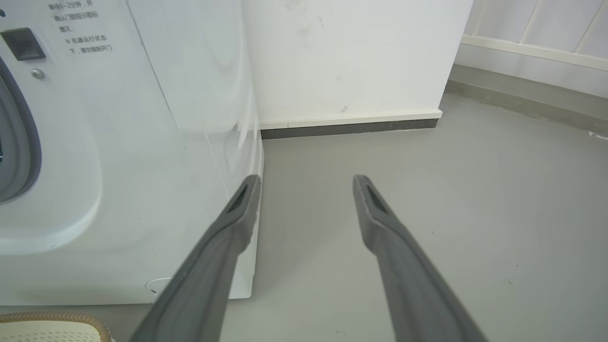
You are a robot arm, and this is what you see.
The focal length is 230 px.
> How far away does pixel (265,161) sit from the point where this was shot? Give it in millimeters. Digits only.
825
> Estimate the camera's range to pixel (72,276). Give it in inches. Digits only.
14.0
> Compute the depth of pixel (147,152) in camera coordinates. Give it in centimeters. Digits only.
21.5
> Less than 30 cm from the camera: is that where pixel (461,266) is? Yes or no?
No.
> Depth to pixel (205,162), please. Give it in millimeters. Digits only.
266
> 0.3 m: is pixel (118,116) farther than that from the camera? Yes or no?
No.
